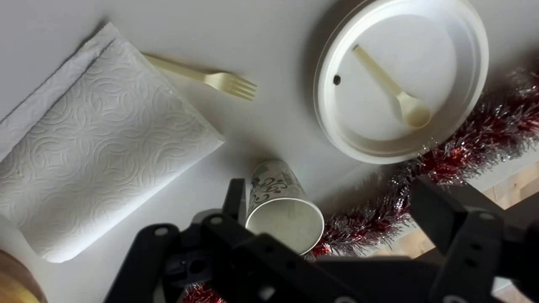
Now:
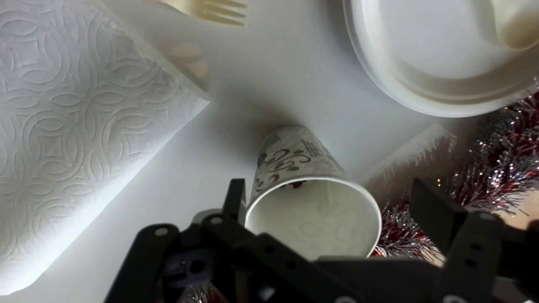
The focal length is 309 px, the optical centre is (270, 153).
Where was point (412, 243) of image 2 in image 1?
[346, 241]
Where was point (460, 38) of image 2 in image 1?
[382, 117]
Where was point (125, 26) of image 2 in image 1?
[177, 92]
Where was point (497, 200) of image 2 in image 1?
[400, 217]
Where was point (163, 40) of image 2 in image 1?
[199, 101]
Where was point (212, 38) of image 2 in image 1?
[230, 103]
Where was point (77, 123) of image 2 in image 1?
[136, 149]
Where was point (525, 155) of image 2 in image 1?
hidden
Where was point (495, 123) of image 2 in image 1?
[401, 169]
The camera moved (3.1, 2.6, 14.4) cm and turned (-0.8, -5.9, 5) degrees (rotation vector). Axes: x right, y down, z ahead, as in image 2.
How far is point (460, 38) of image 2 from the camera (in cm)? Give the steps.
In image 1: (382, 117)
Lens distortion: small
Without the rotation = (382, 117) rotated by (0.8, 5.9, -5) degrees = (416, 99)
Disparity in y = 99 - 38 = 61 px
Pixels from centre = 99 - 153 = -54 px
Depth = (focal length * move down - pixels from centre * move ahead) / disparity = (309 * 2.6 - (-54) * 14.4) / 61 = (803.4 - (-777.6)) / 61 = 1581 / 61 = 25.9 cm
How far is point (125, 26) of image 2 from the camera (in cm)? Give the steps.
In image 1: (177, 92)
Lens distortion: small
Without the rotation = (177, 92) rotated by (0.8, 5.9, -5) degrees = (206, 96)
Disparity in x = 206 - 125 = 81 px
Pixels from centre = 206 - 270 = -64 px
Depth = (focal length * move right - pixels from centre * move ahead) / disparity = (309 * 3.1 - (-64) * 14.4) / 81 = (957.9 - (-921.6)) / 81 = 1879.5 / 81 = 23.2 cm
